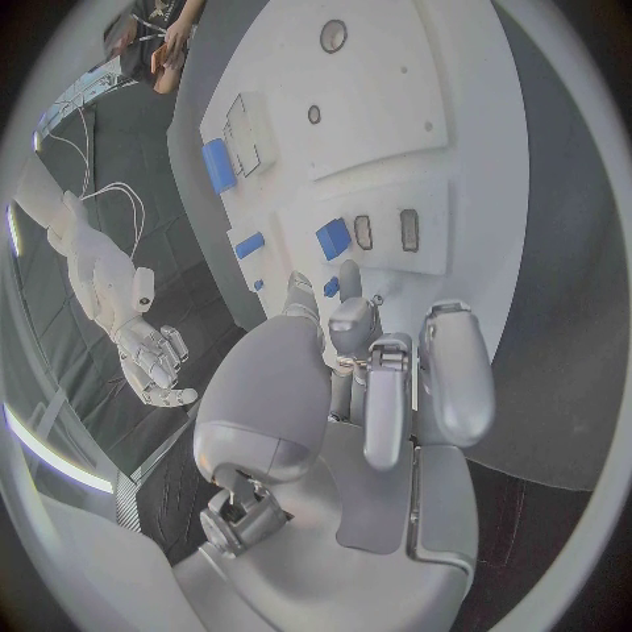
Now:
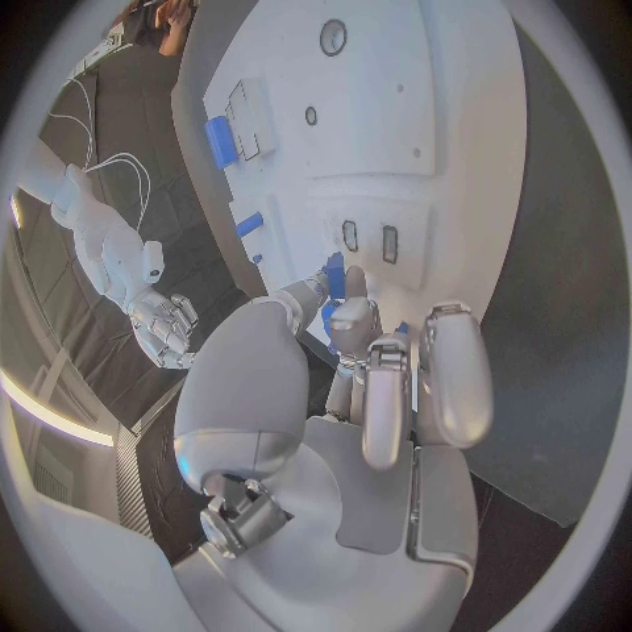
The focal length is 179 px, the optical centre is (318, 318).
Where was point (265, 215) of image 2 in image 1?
[266, 234]
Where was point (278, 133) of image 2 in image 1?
[278, 143]
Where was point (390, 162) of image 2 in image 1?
[402, 142]
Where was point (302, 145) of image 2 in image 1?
[305, 147]
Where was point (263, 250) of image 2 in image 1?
[265, 274]
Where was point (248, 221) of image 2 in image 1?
[247, 242]
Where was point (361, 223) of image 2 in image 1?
[375, 214]
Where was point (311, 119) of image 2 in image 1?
[314, 117]
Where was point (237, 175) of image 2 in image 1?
[235, 200]
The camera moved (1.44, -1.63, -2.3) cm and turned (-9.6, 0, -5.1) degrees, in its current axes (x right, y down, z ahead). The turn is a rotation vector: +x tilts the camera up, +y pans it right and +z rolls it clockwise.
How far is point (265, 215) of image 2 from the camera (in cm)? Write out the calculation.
Same point in image 1: (266, 234)
Lens distortion: too large to triangulate
Depth ≈ 22.4 cm
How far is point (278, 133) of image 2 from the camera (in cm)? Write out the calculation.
Same point in image 1: (278, 143)
Lens distortion: too large to triangulate
Depth ≈ 14.1 cm
